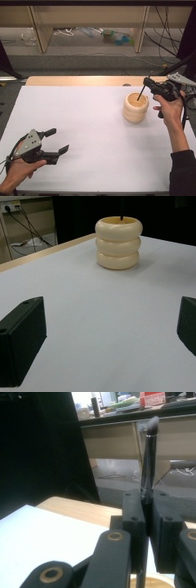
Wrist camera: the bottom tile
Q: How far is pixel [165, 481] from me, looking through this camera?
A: roughly 1.871 meters
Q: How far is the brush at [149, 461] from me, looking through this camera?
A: roughly 0.094 meters
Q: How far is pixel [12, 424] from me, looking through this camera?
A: roughly 1.337 meters
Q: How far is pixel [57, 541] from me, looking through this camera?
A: roughly 0.439 meters
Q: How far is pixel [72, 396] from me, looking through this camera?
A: roughly 1.257 meters
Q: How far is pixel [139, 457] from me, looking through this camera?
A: roughly 1.687 meters
